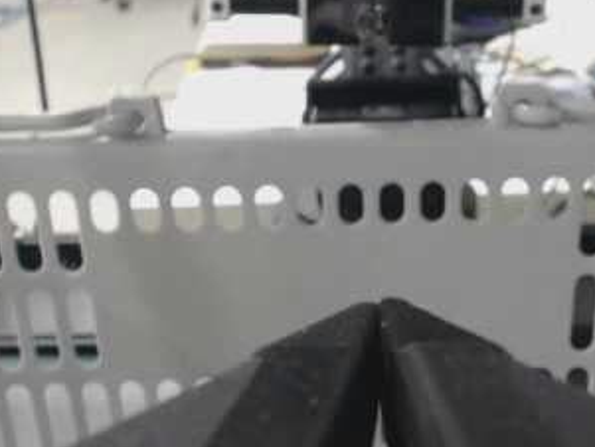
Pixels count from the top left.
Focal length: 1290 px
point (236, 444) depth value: 10 cm
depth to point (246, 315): 42 cm
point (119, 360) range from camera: 43 cm
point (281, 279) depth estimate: 42 cm
